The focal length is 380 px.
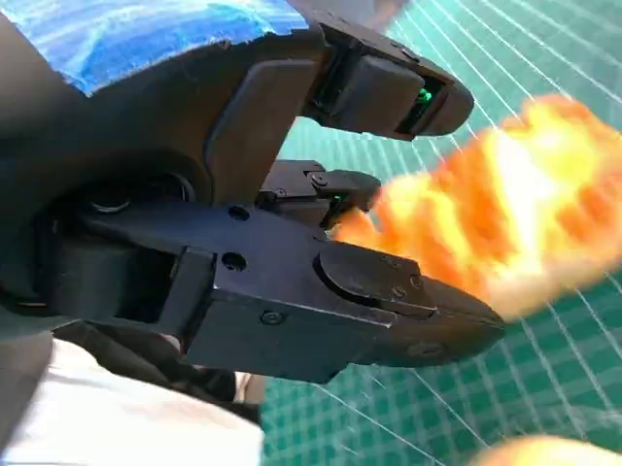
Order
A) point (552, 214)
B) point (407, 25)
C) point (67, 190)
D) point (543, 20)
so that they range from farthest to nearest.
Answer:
point (407, 25), point (543, 20), point (552, 214), point (67, 190)

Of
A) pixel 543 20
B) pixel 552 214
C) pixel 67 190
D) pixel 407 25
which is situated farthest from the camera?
pixel 407 25

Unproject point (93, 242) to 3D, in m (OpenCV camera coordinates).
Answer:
(-0.032, 0.001, 0.056)

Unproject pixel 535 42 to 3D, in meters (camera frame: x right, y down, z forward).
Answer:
(0.115, -0.099, 0.192)

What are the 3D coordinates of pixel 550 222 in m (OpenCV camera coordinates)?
(0.064, -0.003, 0.101)

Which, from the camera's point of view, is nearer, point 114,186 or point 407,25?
point 114,186

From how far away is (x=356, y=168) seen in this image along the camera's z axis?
0.258 metres

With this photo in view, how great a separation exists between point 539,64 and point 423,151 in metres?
0.068

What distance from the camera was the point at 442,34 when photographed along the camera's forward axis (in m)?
0.261

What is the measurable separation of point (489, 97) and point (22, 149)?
0.208 meters

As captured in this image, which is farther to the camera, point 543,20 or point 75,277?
point 543,20

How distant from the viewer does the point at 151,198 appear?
6.3 centimetres

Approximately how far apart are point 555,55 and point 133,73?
20.0cm

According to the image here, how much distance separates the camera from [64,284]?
5.8cm

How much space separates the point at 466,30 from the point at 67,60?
0.849 ft

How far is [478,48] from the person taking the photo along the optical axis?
0.739 feet

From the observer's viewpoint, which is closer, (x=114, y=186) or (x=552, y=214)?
(x=114, y=186)

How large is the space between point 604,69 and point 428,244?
0.384 feet

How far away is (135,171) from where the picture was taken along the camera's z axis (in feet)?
0.197

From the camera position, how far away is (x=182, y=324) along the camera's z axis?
0.221ft

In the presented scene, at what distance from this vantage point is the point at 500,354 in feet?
0.445

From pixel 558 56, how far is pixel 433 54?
9.4 cm

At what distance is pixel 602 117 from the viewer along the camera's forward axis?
5.76 inches
